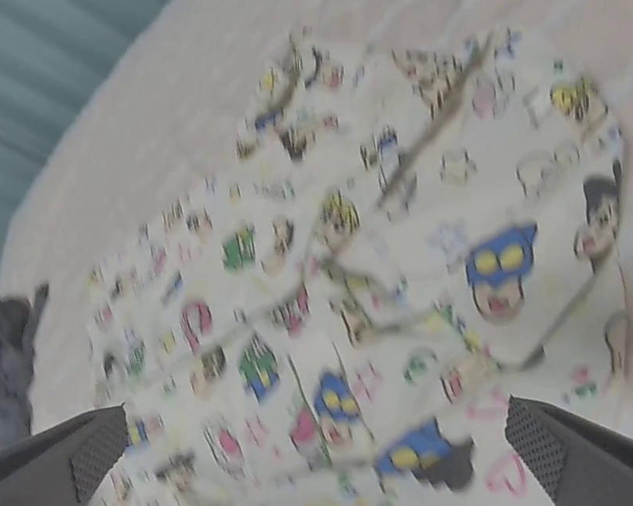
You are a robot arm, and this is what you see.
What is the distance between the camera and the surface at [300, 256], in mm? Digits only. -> 329
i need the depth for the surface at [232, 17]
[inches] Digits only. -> 25.6
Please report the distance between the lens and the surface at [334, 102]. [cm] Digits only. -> 35.0
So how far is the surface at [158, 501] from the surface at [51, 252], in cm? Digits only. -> 73.9
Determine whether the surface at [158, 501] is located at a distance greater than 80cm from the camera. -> no
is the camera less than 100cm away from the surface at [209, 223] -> yes
